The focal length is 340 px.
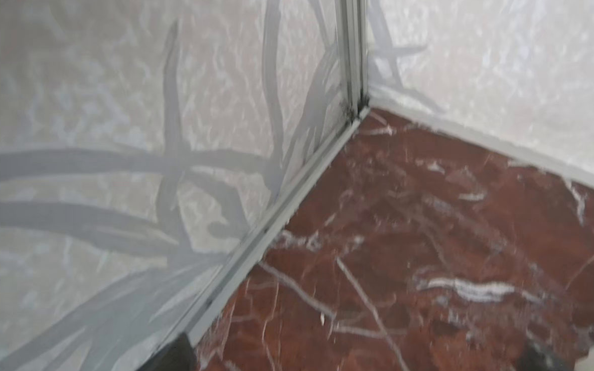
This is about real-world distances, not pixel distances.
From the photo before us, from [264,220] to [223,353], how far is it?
165 millimetres

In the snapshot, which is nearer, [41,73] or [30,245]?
[41,73]

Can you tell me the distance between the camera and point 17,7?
0.22 meters

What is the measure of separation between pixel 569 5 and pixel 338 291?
0.37 meters

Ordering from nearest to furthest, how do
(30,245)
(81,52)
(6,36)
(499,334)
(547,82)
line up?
(6,36) < (81,52) < (30,245) < (499,334) < (547,82)

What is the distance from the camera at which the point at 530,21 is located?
0.33 m

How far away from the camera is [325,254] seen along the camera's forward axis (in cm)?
38.9

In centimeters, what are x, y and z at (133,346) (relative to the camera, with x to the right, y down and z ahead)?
(-16.6, 15.7, 39.6)

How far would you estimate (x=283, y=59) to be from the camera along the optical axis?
1.330 feet

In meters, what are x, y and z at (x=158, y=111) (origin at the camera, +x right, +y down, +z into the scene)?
(-0.115, -0.060, 0.310)

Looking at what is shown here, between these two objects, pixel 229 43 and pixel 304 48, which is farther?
pixel 304 48

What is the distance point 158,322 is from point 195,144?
0.638 feet

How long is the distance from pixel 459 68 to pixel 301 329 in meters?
0.36

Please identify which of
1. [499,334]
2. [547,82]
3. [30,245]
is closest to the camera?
[30,245]

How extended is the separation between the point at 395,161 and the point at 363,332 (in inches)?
8.27

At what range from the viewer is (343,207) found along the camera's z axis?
41.9 centimetres

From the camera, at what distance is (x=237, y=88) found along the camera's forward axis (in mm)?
370

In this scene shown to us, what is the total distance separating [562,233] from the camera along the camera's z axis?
342mm

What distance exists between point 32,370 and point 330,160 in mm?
342

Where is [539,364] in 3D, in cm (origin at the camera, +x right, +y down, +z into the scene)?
(6.0, 4.2, 7.7)

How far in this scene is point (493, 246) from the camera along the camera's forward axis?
0.35 meters

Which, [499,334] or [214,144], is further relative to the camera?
[214,144]

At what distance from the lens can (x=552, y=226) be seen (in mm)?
349
